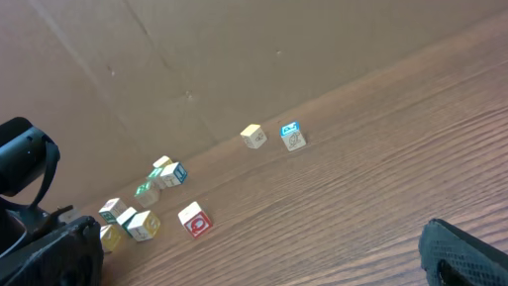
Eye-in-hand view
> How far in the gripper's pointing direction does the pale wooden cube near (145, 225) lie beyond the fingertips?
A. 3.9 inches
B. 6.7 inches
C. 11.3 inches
C
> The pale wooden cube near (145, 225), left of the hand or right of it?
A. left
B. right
A
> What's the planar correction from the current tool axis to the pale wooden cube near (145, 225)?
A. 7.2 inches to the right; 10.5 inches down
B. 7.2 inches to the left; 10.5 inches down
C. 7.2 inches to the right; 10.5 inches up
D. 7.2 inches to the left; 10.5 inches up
B
